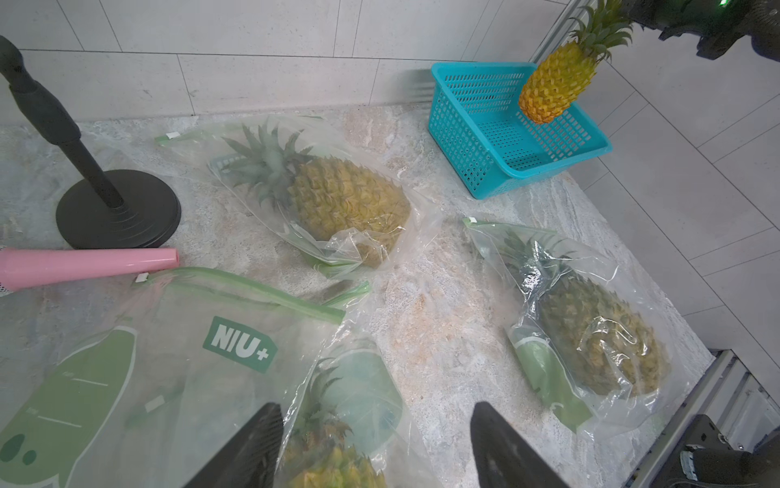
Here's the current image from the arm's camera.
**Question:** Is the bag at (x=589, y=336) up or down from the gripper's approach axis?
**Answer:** Down.

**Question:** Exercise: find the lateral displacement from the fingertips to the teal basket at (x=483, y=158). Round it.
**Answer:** 17 centimeters to the right.

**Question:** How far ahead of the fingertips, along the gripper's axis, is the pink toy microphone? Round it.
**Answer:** 17 centimeters.

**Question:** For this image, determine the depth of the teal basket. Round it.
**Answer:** 45 centimeters.

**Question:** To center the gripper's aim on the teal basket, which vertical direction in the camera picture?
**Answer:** Up.

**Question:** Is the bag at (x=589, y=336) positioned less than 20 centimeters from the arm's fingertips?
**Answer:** Nope.

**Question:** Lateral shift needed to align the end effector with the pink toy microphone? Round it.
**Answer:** 30 centimeters to the left.

